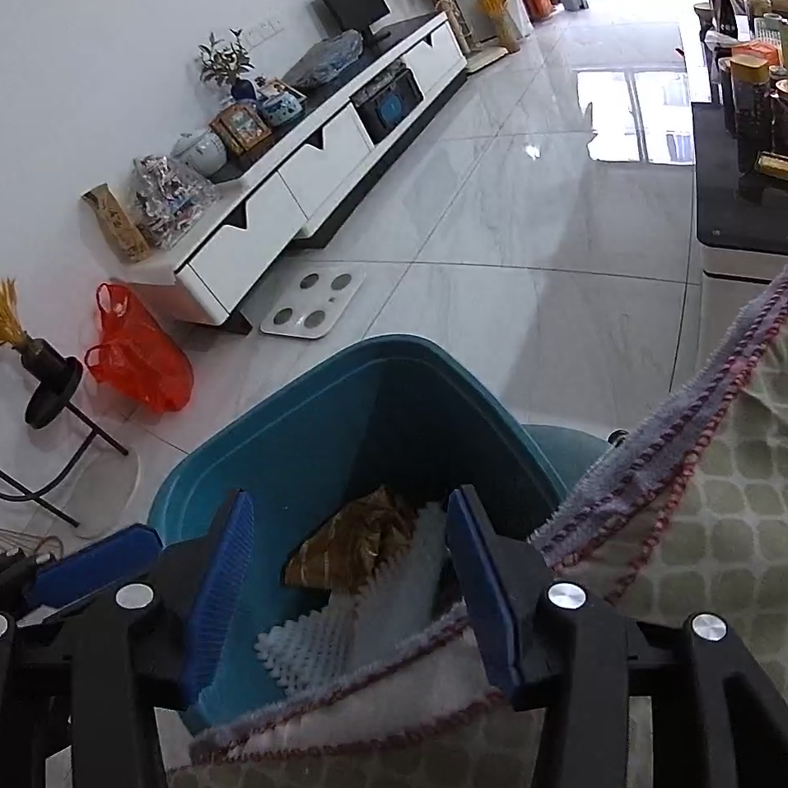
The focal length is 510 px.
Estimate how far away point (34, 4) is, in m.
1.092
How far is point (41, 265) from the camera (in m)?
1.337
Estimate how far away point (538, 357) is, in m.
1.057
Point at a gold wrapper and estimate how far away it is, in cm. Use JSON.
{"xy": [369, 529], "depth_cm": 34.9}
